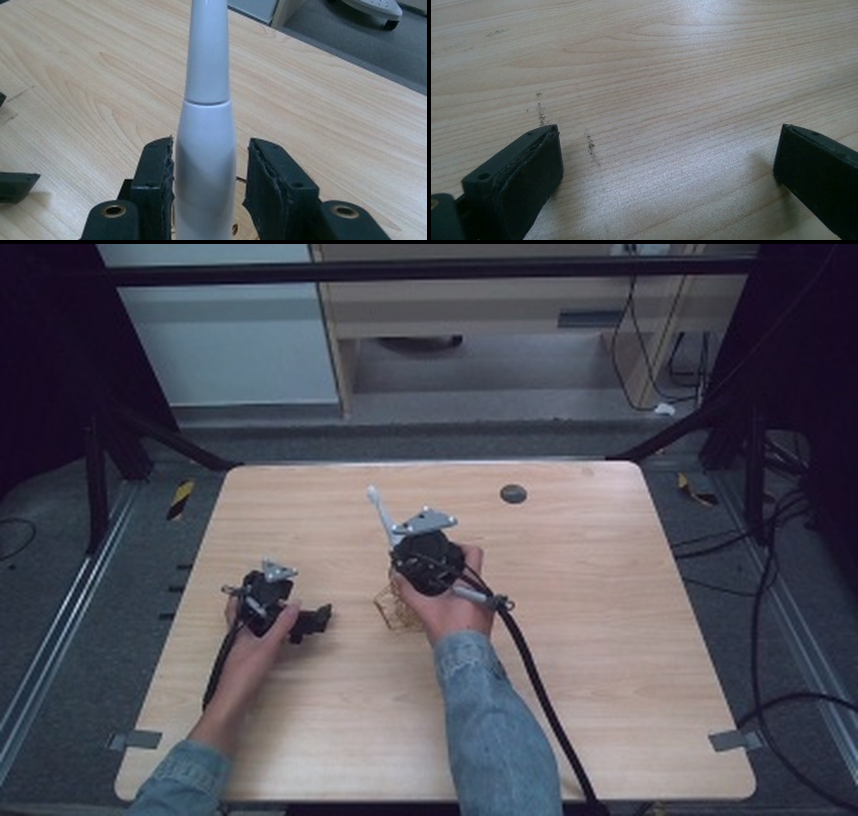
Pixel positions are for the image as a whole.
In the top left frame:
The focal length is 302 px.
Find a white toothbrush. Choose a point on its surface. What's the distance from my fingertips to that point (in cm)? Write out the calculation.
Where the fingertips would meet: pixel (208, 160), depth ≈ 11.2 cm
White toothbrush: pixel (206, 171), depth ≈ 9.0 cm
Ahead = object depth − fingertip depth = 9.0 − 11.2 = -2.2 cm
Right of the fingertips ≈ -0.2 cm
Down from the fingertips ≈ 0.2 cm
Total distance = √(ahead² + right² + down²) = √((-2.2)² + (-0.2)² + 0.2²) = 2.2 cm
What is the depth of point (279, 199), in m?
0.07
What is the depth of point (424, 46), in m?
1.40
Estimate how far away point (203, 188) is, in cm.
9.2
